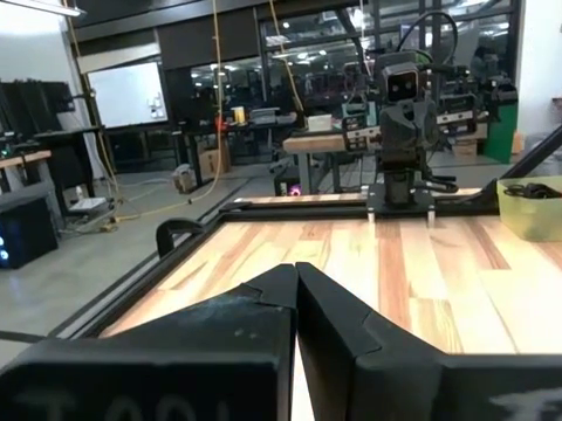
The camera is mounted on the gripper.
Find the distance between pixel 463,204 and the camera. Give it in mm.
The depth is 714 mm.
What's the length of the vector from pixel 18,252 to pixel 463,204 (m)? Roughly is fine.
Around 3.18 m, point to point.
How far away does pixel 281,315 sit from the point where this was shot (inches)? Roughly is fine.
Depth: 3 in.
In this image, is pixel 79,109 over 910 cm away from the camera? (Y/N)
N
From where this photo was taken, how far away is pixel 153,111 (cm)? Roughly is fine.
Depth: 431 cm.
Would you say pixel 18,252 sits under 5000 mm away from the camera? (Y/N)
Y
